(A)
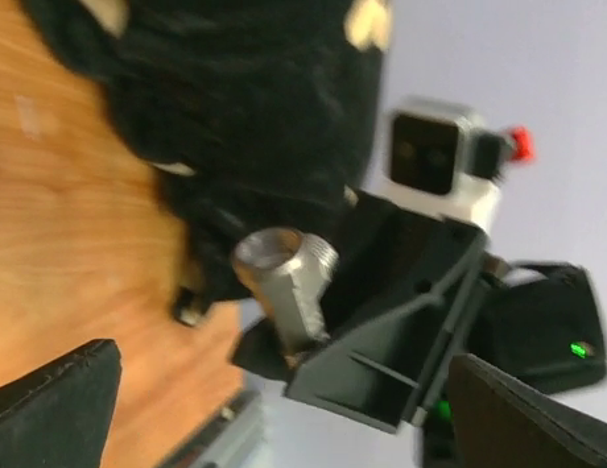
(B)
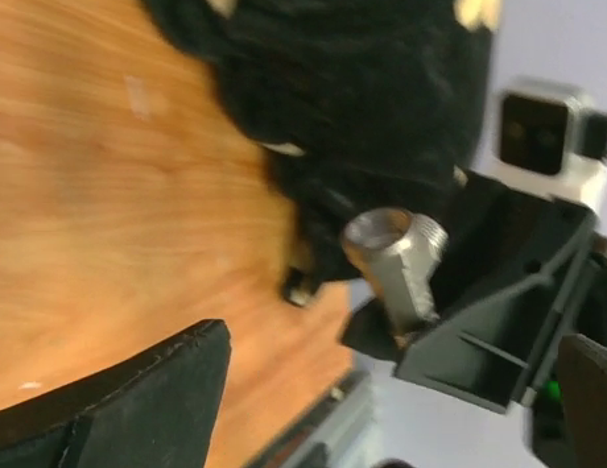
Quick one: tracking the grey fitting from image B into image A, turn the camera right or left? left
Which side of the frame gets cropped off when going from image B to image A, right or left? left
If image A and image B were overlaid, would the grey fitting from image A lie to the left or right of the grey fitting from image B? left
